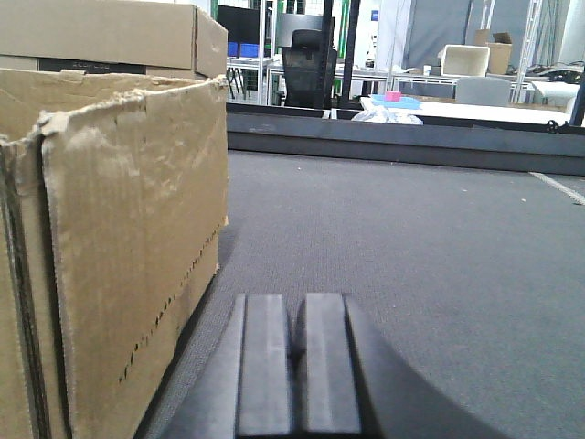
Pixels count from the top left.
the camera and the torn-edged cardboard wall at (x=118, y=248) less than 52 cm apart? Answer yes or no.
yes
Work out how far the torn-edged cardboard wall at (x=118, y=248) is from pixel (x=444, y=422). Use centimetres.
18.0
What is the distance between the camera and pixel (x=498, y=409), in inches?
12.1
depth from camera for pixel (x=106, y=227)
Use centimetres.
20.1
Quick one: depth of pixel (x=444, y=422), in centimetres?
6.6
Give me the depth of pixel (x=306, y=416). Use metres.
0.073
